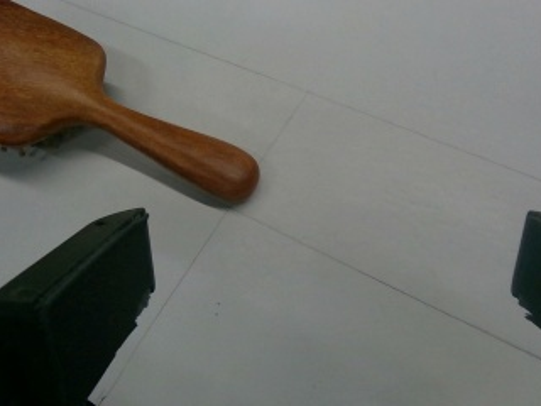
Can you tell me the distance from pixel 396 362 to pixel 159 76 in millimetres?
225

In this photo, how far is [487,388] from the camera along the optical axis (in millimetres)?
155

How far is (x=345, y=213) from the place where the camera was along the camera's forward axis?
0.20m

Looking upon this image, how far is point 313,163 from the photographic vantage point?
21.3 cm

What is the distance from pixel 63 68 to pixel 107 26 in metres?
0.09

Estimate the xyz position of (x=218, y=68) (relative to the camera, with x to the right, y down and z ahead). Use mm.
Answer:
(-35, -92, 253)

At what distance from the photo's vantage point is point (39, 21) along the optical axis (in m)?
0.23

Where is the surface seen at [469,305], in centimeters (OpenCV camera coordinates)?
(9.6, 5.0, 17.0)

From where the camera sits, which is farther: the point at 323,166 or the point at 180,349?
the point at 323,166

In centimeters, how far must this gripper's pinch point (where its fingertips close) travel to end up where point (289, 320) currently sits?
8.2

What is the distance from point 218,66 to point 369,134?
113mm

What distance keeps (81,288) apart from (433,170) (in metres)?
0.19

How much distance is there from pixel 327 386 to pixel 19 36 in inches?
9.76

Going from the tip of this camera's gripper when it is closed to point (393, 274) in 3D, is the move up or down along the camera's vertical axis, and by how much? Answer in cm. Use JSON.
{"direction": "down", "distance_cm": 3.0}

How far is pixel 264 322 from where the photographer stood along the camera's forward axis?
177 mm

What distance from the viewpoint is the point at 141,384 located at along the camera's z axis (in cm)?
17.1

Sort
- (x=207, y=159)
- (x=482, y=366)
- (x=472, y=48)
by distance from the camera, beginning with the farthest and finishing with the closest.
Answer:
(x=472, y=48), (x=207, y=159), (x=482, y=366)

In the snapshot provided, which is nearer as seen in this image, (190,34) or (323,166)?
(323,166)

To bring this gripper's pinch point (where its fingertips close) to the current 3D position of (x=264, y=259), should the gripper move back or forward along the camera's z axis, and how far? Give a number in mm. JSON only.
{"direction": "forward", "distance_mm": 79}

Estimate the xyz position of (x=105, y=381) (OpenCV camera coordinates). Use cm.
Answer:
(-7.5, 8.2, 17.3)

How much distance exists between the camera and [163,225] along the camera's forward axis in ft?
0.67

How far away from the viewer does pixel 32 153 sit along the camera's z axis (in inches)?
9.23

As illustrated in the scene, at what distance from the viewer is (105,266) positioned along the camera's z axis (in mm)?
74

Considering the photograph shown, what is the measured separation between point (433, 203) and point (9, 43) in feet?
0.82

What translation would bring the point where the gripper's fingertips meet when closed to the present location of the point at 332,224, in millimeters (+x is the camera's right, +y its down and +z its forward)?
(16, 5, 84)

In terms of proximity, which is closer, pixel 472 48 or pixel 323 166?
pixel 323 166

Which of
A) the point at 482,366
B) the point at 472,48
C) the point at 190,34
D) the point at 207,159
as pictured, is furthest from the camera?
the point at 190,34
